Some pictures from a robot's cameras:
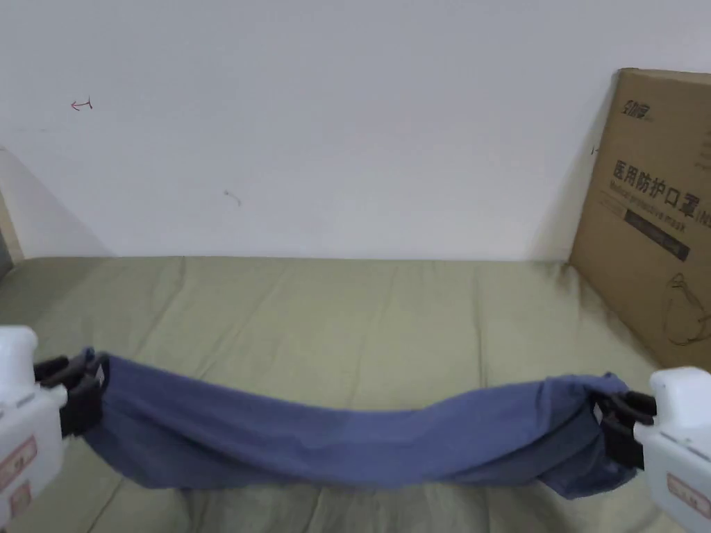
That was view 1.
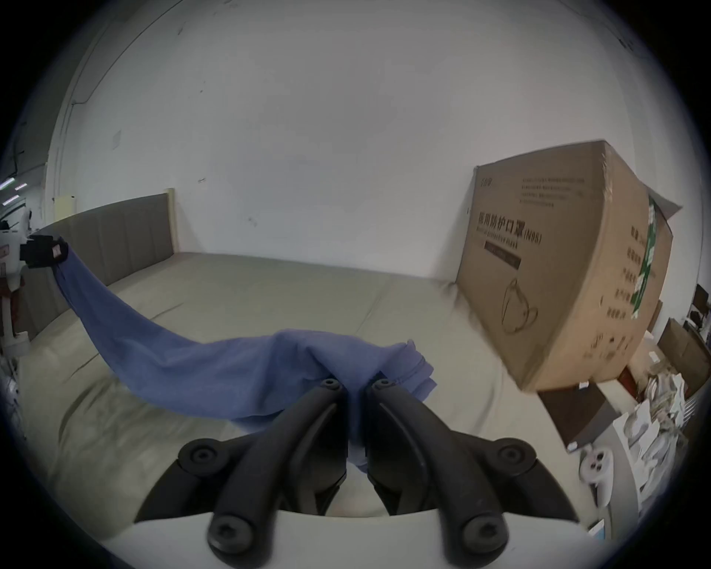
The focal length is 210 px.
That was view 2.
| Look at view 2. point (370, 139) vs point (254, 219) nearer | Point (370, 139) |
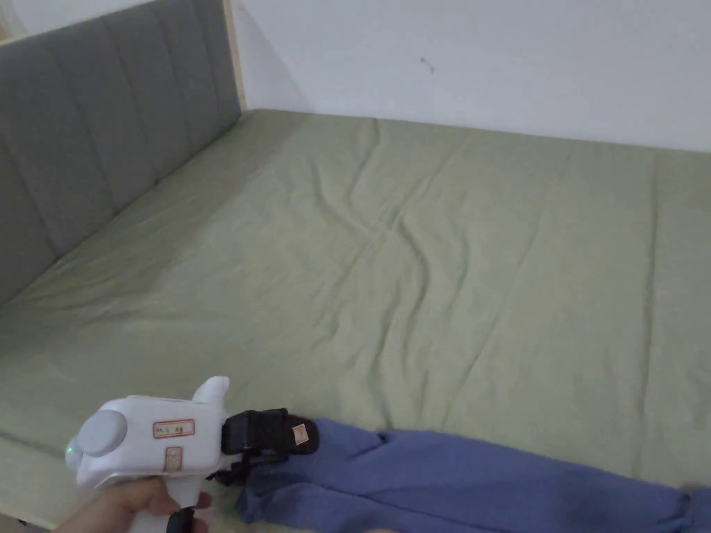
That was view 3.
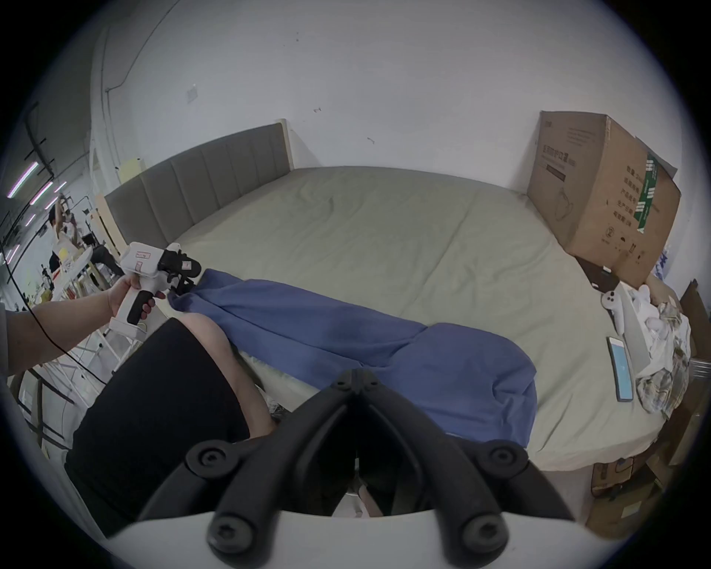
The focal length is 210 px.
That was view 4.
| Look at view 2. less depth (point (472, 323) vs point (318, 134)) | Point (472, 323) |
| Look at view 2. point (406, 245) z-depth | 0.83 metres |
